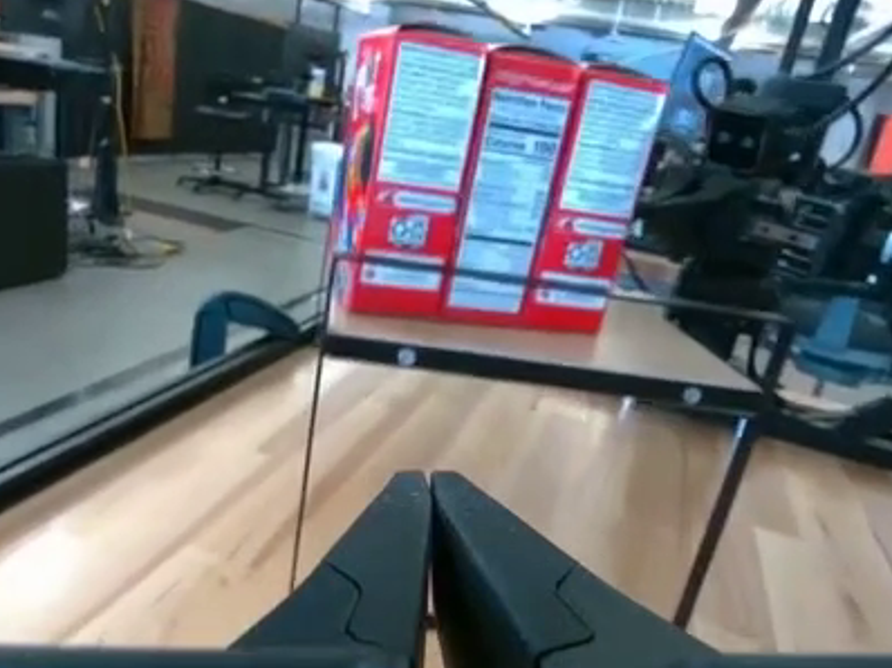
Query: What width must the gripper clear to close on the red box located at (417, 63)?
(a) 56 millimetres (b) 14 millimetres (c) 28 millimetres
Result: (a)
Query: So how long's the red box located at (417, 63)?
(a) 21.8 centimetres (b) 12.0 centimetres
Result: (b)
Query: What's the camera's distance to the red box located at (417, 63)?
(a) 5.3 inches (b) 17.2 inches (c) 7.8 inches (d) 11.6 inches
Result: (d)
